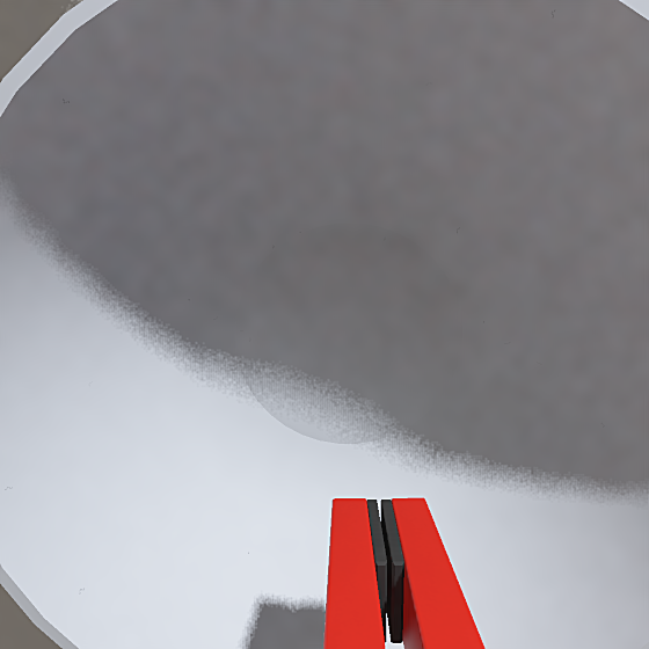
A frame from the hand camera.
Tell me how far into the scene point (442, 119) sits, measured from the camera.
Options: 5.8 cm | 3.9 cm | 12.9 cm | 8.6 cm

12.9 cm

From where the camera sits, does the bowl located at (325, 313) lie nearer than point (104, 201)?
Options: No | Yes

No

Compared with point (391, 489), is point (132, 511) closer to the camera?
Options: Yes | No

Yes

How far away from the viewer does point (182, 497) sit?
Options: 39.7 cm | 24.6 cm | 63.9 cm | 15.3 cm

15.3 cm

